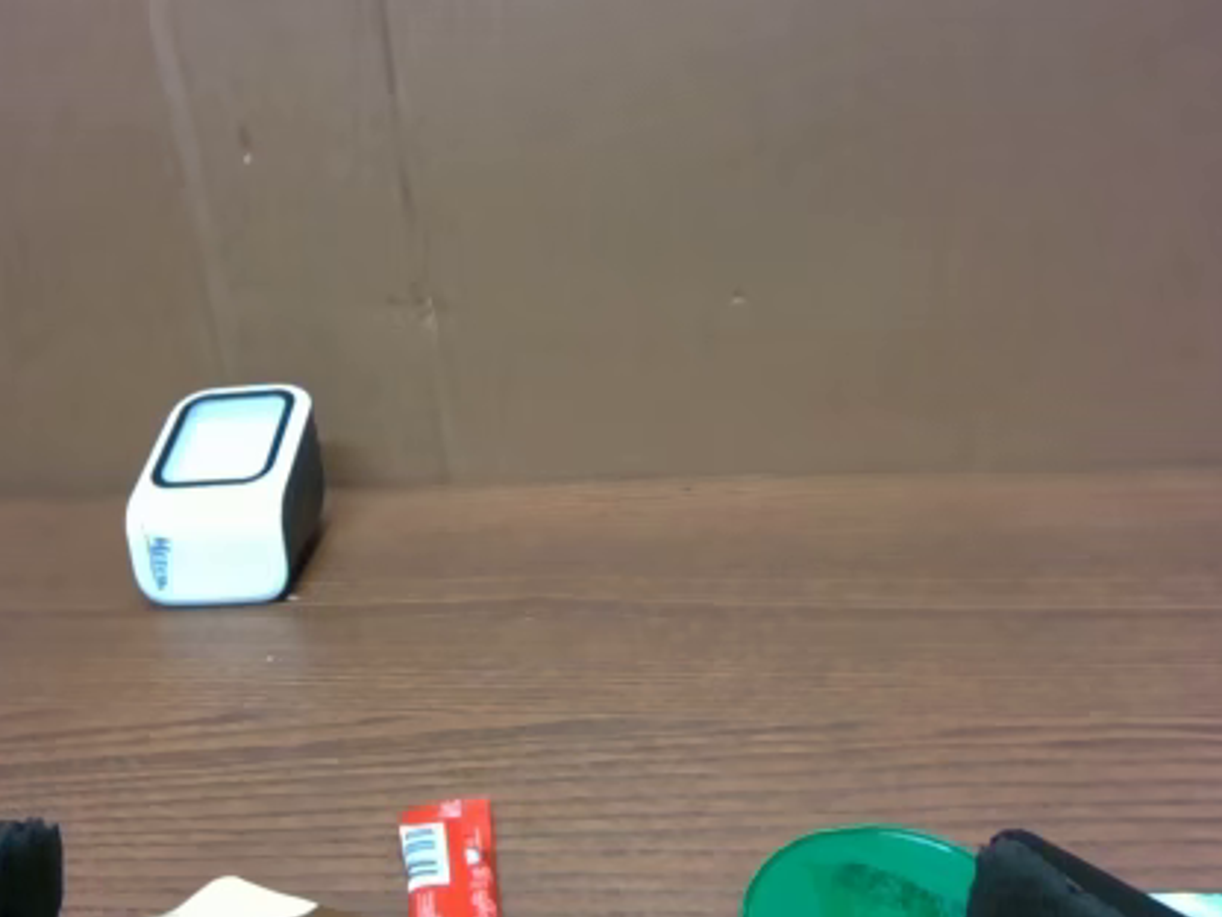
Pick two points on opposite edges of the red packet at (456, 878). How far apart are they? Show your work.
True size ≈ 2.9 cm
Opposite edges: (409, 882), (494, 875)
Size in the image = sqrt((494 - 409)^2 + (882 - 875)^2) = 85 px
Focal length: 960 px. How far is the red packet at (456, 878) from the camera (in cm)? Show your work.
Depth = focal length * true size / size in the image = 960 * 2.9 / 85 = 32.8 cm
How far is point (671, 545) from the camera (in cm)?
54.1
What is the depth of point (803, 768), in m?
0.363
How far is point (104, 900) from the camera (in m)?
0.340
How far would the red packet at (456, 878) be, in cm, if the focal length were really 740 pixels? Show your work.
Depth = focal length * true size / size in the image = 740 * 2.9 / 85 = 25.2 cm
